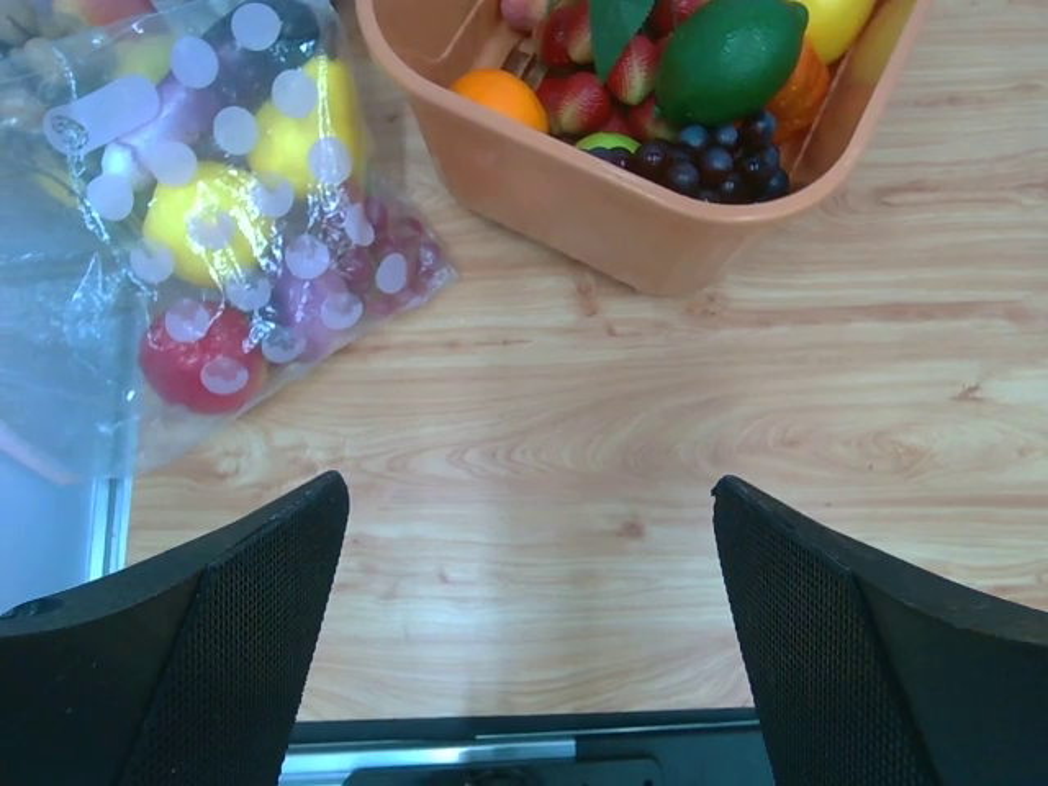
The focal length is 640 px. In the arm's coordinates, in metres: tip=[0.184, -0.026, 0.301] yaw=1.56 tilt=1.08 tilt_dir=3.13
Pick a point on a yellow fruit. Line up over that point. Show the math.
Yellow fruit: pixel (205, 220)
Where the gripper would land: (538, 523)
Gap right in the picture ≈ -0.193 m
Gap up in the picture ≈ 0.168 m
Picture right, in the arm's axes = (cos(yaw), sin(yaw)) = (cos(1.56), sin(1.56)) = (0.011, 1.000)
Picture up, in the arm's axes = (-sin(yaw), cos(yaw)) = (-1.000, 0.011)
Move = gap right × picture right + gap up × picture up = -0.193 × (0.011, 1.000) + 0.168 × (-1.000, 0.011) = (-0.170, -0.191) m
New position = tip + move = (0.184, -0.026) + (-0.170, -0.191) = (0.014, -0.217) m
Distance to move = √((-0.170)² + (-0.191)²) = 0.256 m
Already lined up (within 0.02 m)? 0.256 ≥ 0.02, so no
